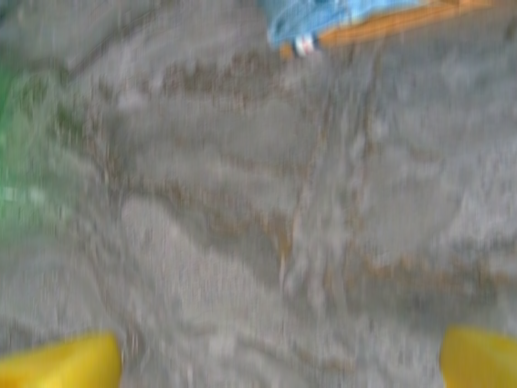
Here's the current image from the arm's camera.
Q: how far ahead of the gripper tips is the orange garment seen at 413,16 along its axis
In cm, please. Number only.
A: 16.6
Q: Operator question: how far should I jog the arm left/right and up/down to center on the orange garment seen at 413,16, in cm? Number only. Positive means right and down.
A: 8.0, -8.8
